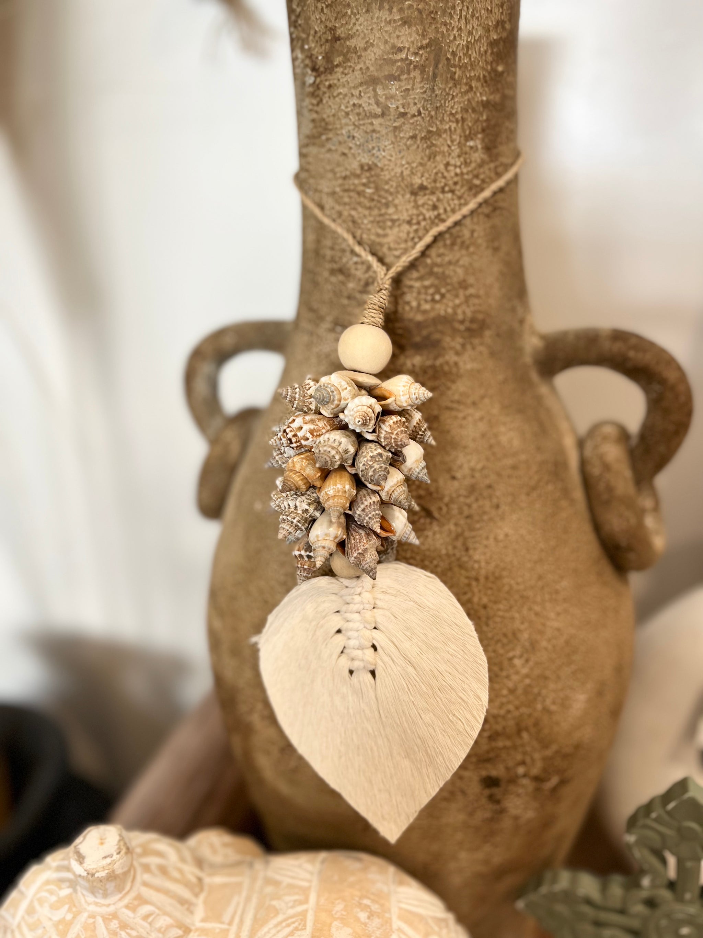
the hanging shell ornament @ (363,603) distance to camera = 18.5 inches
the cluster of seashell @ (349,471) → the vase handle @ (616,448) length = 7.0 inches
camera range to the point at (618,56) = 26.8 inches
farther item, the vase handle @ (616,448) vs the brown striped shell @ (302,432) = The vase handle
